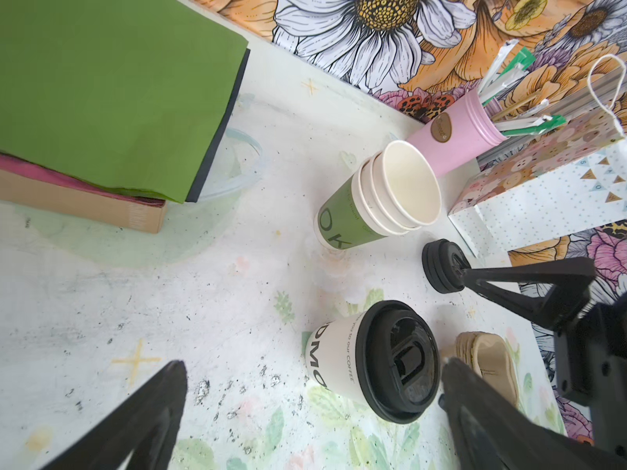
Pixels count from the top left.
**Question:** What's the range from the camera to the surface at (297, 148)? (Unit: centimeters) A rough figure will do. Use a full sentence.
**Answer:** The surface at (297, 148) lies at roughly 39 cm from the camera.

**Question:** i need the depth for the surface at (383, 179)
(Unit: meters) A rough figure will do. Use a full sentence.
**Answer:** From the viewpoint of this photo, the surface at (383, 179) is 0.24 m away.

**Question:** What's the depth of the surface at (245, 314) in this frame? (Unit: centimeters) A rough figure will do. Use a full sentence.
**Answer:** From where the picture was taken, the surface at (245, 314) is about 28 cm away.

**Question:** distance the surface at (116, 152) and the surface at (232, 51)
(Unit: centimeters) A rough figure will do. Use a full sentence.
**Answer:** The distance separating the surface at (116, 152) and the surface at (232, 51) is roughly 15 cm.

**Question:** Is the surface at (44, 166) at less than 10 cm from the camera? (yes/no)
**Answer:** No.

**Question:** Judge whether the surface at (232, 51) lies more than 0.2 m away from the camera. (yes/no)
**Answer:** Yes.

